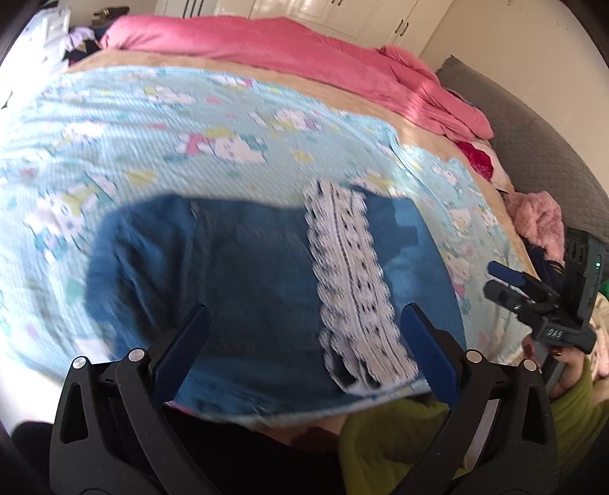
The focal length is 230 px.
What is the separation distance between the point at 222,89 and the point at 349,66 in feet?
1.727

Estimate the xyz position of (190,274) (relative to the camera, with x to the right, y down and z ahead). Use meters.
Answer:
(-0.070, 0.020, 0.131)

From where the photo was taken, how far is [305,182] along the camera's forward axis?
0.286m

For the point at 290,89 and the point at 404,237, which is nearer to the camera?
the point at 404,237

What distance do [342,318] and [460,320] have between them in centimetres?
16.5

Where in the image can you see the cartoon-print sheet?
[114, 126]

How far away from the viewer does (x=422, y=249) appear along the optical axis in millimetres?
271

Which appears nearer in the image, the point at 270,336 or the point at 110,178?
the point at 270,336

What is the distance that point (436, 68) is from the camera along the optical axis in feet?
4.837

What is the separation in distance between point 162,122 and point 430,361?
379 mm

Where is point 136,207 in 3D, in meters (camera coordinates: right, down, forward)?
(-0.110, -0.023, 0.125)

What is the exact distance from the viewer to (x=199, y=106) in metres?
0.309

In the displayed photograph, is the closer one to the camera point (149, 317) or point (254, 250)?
point (149, 317)

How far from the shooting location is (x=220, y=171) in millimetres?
245

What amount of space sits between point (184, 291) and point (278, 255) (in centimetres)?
8.4

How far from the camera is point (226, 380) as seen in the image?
0.392 ft

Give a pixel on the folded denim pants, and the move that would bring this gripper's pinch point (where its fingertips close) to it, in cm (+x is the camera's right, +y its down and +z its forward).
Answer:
(247, 289), offset (-3.9, -0.2, 2.8)

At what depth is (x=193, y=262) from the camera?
5.37 inches

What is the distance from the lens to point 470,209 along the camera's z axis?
1.531 feet
